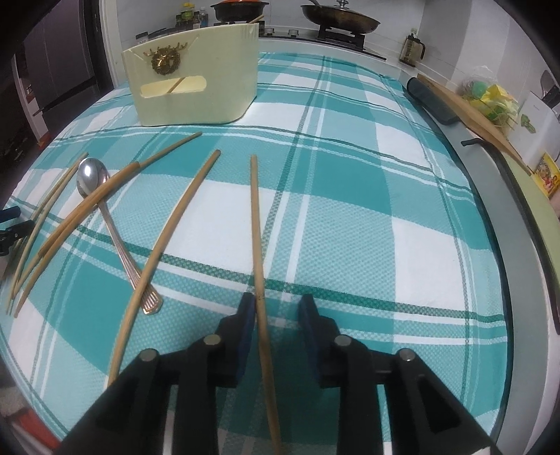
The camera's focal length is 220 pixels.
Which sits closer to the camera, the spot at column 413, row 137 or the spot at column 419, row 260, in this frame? spot at column 419, row 260
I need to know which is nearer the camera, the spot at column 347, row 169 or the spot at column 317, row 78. spot at column 347, row 169
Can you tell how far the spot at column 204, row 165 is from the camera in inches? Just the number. 7.0
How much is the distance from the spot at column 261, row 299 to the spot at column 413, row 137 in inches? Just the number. 12.4
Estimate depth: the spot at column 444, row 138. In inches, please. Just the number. 10.9
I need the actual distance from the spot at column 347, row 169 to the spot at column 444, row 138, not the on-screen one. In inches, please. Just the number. 11.6
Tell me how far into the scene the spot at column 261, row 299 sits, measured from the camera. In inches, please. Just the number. 4.9
